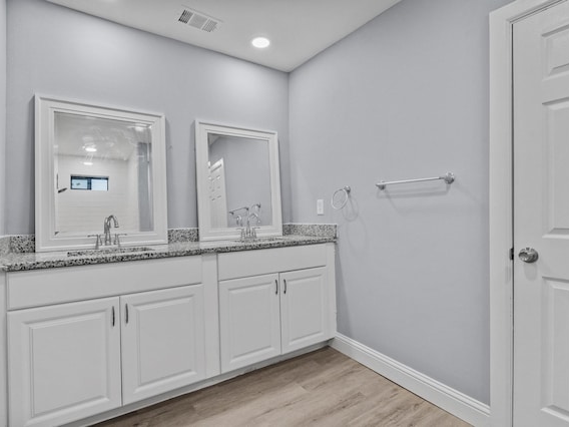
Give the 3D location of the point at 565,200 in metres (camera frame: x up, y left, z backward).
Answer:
(0.05, -1.19, -1.36)

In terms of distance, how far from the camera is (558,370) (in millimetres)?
1384

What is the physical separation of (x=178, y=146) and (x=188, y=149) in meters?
0.08

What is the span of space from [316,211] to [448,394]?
154cm

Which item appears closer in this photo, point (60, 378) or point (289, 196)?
point (60, 378)

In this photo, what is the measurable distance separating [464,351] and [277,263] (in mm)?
1207

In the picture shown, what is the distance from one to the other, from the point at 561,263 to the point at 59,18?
308 centimetres

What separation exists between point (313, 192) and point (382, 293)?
3.33 feet

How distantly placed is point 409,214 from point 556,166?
0.75 m

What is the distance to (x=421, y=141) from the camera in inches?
75.8

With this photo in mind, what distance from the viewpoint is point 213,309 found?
6.42 feet

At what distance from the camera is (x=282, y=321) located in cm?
224

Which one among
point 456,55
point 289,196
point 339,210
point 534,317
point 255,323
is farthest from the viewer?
point 289,196

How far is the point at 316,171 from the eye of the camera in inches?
107

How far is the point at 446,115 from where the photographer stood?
1.80 meters

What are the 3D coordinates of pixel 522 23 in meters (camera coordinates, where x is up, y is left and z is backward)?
(0.87, -1.09, -1.47)

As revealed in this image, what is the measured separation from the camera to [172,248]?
2.01 metres

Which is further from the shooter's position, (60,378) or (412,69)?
(412,69)

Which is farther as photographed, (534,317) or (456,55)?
(456,55)

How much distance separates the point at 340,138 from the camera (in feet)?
8.14

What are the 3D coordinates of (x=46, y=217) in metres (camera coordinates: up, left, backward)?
(-0.02, 1.48, -1.92)

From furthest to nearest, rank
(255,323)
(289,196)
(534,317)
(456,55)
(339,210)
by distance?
(289,196) > (339,210) > (255,323) > (456,55) > (534,317)

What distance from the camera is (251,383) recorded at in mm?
2074
